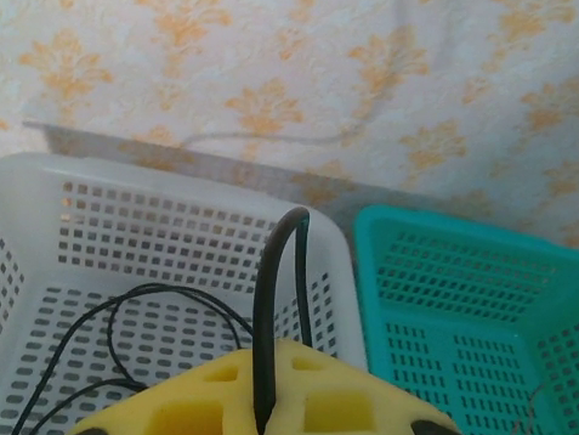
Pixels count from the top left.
What is the depth value of the point at (373, 213), in m?

About 0.399m

Nearer to camera: the point at (281, 153), or the point at (346, 379)?

The point at (346, 379)

Tell me which of the point at (165, 269) and the point at (370, 357) is more distant from the lens.

The point at (165, 269)

How far into the scene is the point at (442, 106), counting from the camera, in m?

About 0.362m

Work out how far the point at (347, 134) is from the camera's viewpoint. In m, please.

About 0.376m

